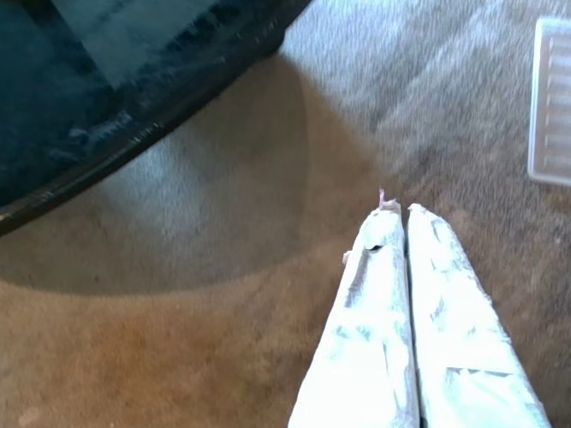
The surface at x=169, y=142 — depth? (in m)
0.836m from the camera.
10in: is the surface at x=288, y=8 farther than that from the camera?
yes
